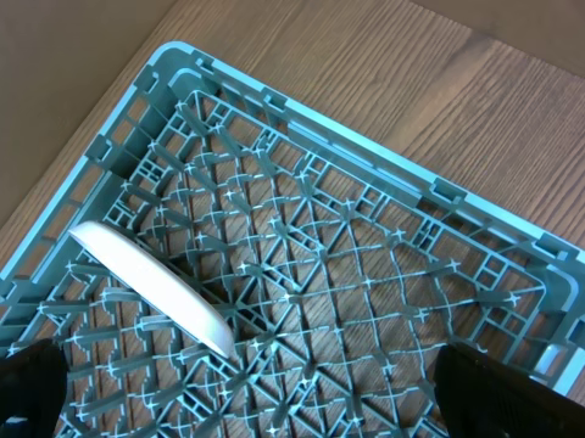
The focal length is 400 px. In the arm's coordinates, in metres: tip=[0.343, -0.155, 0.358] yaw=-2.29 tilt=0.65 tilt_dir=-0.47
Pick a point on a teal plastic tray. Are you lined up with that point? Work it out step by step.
Teal plastic tray: at (357, 265)
Spot straight below the gripper: (311, 311)
Offset right in the image: about 0.051 m
Offset up in the image: about 0.050 m
Image right, in the arm's axes = (cos(yaw), sin(yaw)) = (cos(-2.29), sin(-2.29)) = (-0.659, -0.752)
Image up, in the arm's axes = (-sin(yaw), cos(yaw)) = (0.752, -0.659)
Move = offset right * image right + offset up * image up = 0.051 * (-0.659, -0.752) + 0.050 * (0.752, -0.659) = (0.004, -0.071) m
Target = tip + move = (0.343, -0.155) + (0.004, -0.071) = (0.347, -0.226) m
Length of the move = sqrt(0.004^2 + (-0.071)^2) = 0.071 m
Lined up (within 0.02 m)? 0.071 >= 0.02, so no
